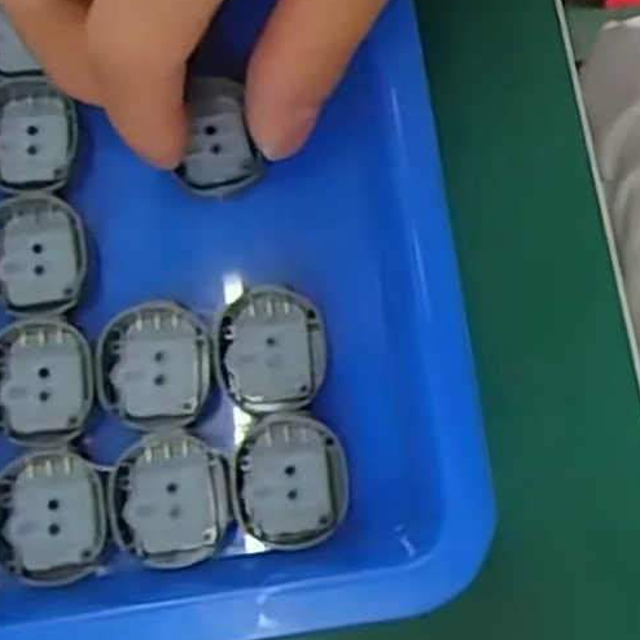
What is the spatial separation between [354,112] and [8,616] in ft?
0.43

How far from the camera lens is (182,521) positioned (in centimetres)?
23.6

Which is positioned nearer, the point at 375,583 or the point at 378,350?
the point at 375,583

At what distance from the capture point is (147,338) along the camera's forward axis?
245mm

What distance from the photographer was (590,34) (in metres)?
1.04

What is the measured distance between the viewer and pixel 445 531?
0.22m

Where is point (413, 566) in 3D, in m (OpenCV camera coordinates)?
(0.020, 0.051, 0.218)

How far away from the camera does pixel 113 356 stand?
24.4 cm

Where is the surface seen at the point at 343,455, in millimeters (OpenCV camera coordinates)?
(6, 31, 238)

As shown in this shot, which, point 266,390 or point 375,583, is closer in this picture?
point 375,583

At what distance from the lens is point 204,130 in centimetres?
25.5

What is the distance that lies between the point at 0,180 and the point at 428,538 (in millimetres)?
132

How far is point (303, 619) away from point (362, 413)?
1.87 inches

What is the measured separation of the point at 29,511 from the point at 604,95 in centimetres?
26.1

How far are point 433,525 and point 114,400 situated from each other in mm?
78

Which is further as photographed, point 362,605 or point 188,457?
point 188,457

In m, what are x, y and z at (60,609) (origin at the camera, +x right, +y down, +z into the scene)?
(-0.053, 0.059, 0.223)

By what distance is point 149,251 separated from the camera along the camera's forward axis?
0.26m

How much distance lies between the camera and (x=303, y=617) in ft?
0.71

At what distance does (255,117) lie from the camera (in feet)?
0.78

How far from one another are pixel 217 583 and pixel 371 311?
6.9cm
